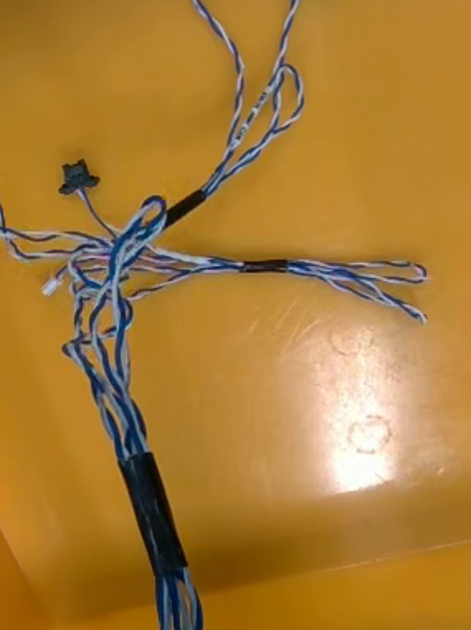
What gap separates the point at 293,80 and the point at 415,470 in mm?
178

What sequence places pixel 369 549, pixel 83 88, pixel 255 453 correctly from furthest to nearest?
pixel 369 549 > pixel 255 453 > pixel 83 88

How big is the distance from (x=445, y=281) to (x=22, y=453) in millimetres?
197

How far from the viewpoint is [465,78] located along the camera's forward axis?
24.7 centimetres

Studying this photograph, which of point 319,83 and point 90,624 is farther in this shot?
point 90,624

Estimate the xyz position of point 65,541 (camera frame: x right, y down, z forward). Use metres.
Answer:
(-0.084, 0.112, 0.307)

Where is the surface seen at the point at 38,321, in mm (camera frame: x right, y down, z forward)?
(-81, 3, 266)

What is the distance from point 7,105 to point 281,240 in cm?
11.3

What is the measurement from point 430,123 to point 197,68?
0.086m

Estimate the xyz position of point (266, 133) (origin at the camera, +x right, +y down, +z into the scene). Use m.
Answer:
(0.011, -0.066, 0.248)

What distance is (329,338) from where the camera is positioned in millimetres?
278

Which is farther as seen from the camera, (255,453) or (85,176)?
(255,453)

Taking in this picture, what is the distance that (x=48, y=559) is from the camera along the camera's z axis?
310 mm

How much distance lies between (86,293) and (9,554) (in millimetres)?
144

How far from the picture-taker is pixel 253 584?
32.0 centimetres

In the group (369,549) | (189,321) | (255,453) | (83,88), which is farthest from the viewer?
(369,549)

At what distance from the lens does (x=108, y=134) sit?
0.797 ft

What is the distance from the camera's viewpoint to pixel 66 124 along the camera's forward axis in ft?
0.788

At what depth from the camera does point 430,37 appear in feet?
0.791

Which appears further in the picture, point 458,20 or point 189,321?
point 189,321

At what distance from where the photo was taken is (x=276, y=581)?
12.60 inches

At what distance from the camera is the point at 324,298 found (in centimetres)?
27.1

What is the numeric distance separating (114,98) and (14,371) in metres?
0.118
